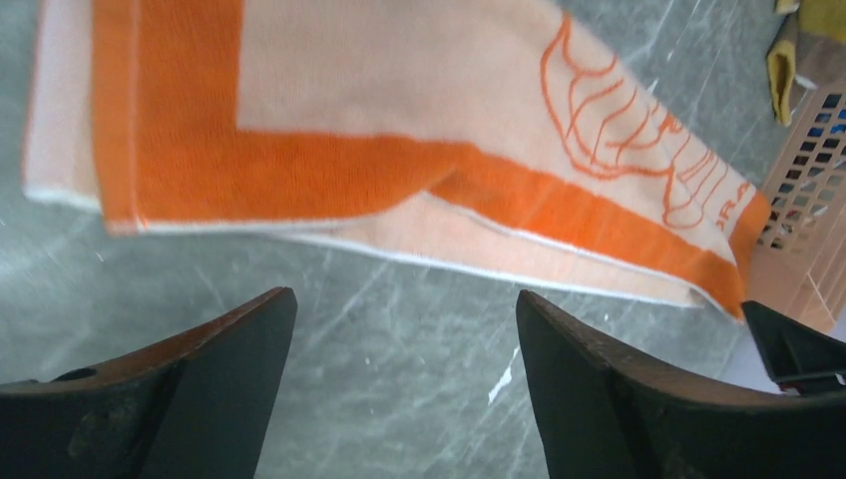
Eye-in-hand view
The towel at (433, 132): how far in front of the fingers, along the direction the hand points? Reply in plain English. The towel at (433, 132) lies ahead of the gripper tips, along the gripper axis, by 0.13 meters.
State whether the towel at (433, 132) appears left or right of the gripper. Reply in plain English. Relative to the end effector, the towel at (433, 132) falls on the right.
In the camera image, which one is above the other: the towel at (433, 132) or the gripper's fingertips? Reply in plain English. The towel at (433, 132) appears above the gripper's fingertips in the camera image.
